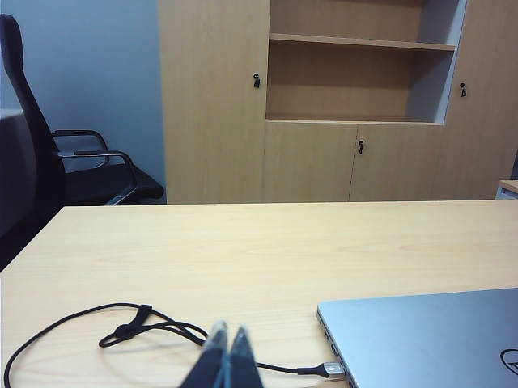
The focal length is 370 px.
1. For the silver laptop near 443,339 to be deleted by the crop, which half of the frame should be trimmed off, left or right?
right
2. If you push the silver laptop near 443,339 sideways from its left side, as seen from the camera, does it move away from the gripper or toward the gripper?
away from the gripper
